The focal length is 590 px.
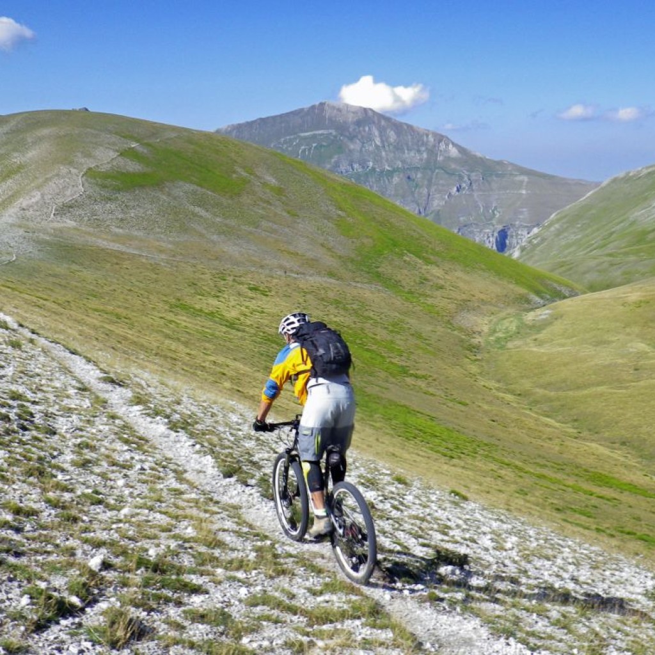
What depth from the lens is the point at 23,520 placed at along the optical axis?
11156 millimetres

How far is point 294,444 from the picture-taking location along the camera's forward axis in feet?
41.7

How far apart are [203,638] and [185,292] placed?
66782 millimetres

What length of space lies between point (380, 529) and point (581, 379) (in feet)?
199

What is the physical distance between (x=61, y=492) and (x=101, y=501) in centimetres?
89

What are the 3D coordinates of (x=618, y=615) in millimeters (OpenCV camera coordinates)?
(6321, 6252, 12867)

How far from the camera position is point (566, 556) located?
1847 cm

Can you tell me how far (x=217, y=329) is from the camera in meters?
60.7

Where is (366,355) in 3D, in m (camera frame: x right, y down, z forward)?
(4.67, 3.43, 71.56)

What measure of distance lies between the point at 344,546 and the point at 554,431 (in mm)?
49648

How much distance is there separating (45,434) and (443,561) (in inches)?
453

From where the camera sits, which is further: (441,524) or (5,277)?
(5,277)

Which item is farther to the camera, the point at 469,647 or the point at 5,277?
the point at 5,277

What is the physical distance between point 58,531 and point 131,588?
7.97 ft

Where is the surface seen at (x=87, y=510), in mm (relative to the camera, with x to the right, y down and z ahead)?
(-5077, 3884, 12570)

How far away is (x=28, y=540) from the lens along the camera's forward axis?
10.4m

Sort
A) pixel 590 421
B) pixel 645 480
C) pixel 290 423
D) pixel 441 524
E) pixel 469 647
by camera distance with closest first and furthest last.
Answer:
pixel 469 647 → pixel 290 423 → pixel 441 524 → pixel 645 480 → pixel 590 421

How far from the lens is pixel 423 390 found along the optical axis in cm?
6344

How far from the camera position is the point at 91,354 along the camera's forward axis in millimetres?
30375

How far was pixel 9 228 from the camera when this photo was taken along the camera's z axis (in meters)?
78.3

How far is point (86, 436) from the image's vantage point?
17953 millimetres

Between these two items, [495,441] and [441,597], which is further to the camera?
[495,441]

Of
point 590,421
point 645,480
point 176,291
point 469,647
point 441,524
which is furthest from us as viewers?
point 176,291
